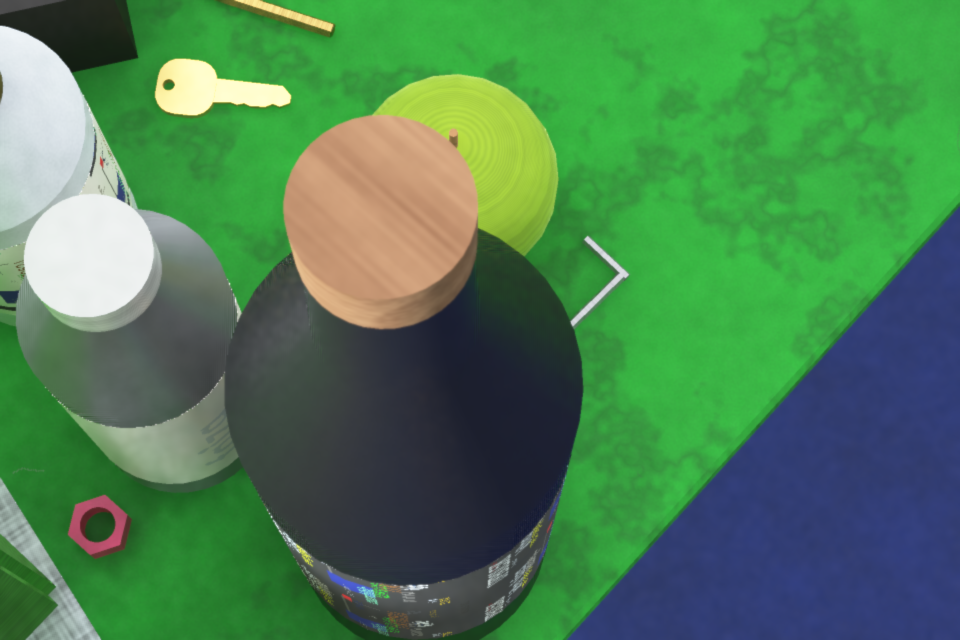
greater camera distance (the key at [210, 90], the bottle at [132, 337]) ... The key.
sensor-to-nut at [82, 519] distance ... 23 inches.
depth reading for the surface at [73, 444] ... 23 inches.
